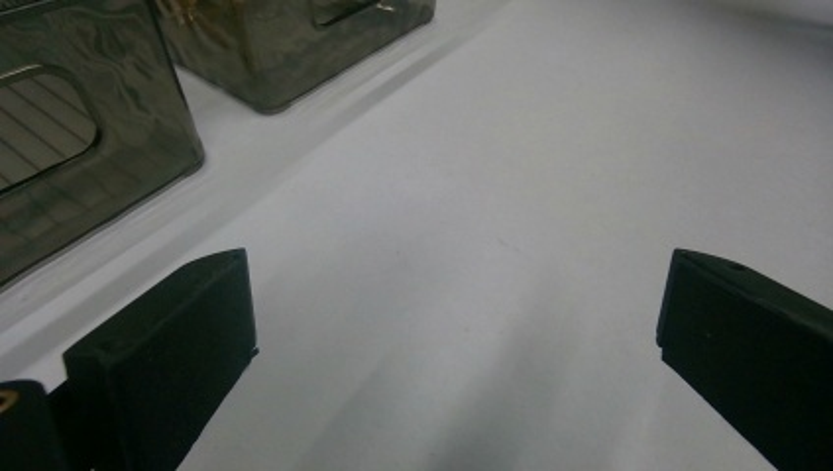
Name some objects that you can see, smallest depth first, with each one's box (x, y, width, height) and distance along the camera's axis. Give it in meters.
transparent gray plastic bin: [0, 0, 202, 285], 0.137 m
transparent gray plastic bin: [155, 0, 281, 114], 0.190 m

